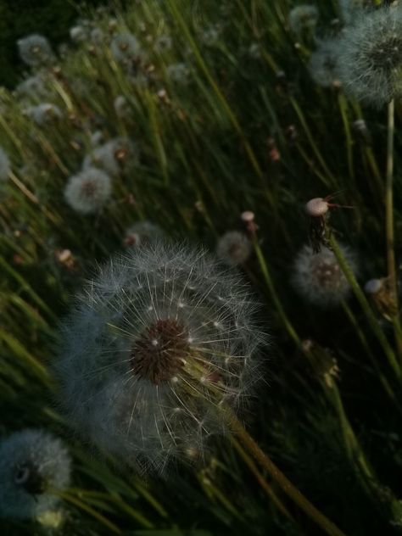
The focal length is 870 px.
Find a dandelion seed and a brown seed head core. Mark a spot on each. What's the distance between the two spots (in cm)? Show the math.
Dandelion seed: at (158, 354), depth ≈ 17.8 cm
Brown seed head core: at (159, 351), depth ≈ 17.8 cm
Gap across the image ≈ 0.1 cm
Depth gap = 17.8 - 17.8 = 0.0 cm
Total distance = sqrt(gap across the image^2 + depth gap^2) = sqrt(0.1^2 + 0.0^2) = 0.1 cm
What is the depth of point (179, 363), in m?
0.176
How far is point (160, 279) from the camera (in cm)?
19.9
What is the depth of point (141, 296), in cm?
19.6
